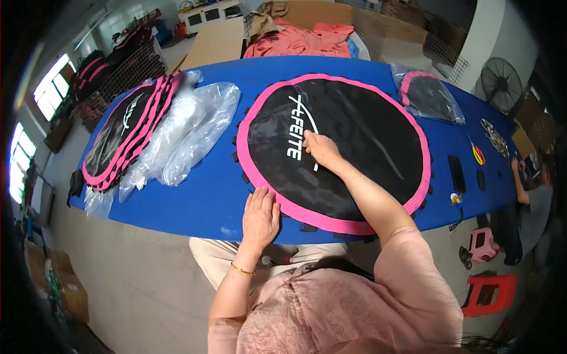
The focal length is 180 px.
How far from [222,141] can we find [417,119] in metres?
0.82

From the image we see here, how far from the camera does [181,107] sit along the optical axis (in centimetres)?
55.5

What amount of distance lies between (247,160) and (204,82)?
1.644ft

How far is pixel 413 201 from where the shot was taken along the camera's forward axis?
45.0 cm

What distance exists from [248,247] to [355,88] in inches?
31.22

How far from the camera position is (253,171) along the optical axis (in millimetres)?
530

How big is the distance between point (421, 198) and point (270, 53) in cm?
161.0

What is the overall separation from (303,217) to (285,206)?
0.06m

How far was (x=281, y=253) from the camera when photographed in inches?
40.31

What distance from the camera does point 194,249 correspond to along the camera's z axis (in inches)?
21.28

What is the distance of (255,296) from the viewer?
17.35 inches

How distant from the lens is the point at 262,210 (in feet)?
1.43

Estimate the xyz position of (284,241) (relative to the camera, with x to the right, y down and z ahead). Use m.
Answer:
(-0.015, 0.169, 0.449)

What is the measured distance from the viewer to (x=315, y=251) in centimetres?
59.8

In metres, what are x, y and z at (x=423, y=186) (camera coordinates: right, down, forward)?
(0.442, 0.036, 0.487)

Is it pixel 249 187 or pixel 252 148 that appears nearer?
pixel 249 187

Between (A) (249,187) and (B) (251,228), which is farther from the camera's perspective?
(A) (249,187)

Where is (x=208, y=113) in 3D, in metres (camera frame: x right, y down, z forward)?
(-0.306, -0.233, 0.604)

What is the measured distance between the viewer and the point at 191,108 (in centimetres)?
57.0

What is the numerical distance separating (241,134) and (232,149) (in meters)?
0.06

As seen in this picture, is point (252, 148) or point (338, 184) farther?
point (252, 148)
